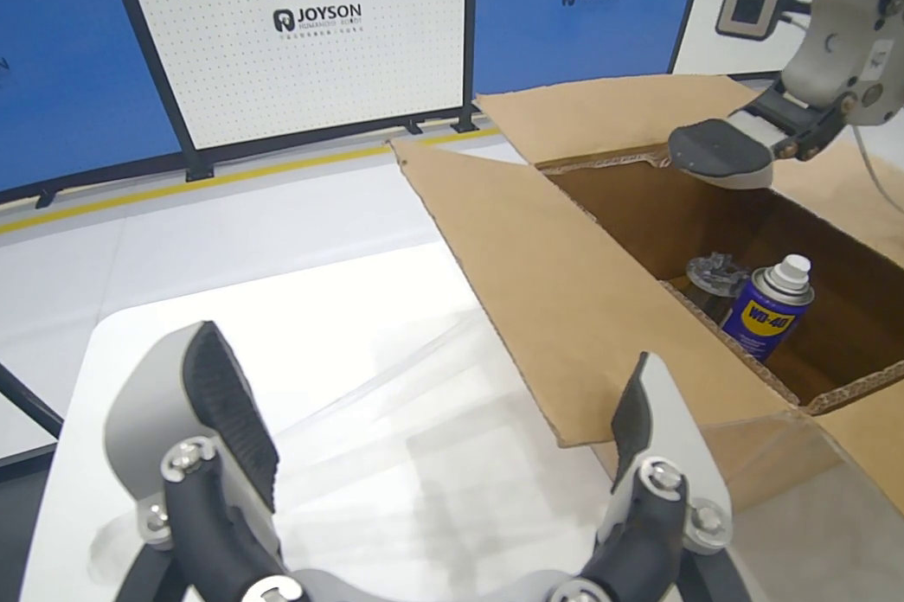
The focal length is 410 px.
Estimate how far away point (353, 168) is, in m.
2.140
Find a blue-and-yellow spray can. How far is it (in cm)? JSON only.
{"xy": [768, 309], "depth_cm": 29.7}
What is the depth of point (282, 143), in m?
2.198
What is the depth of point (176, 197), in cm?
197.2
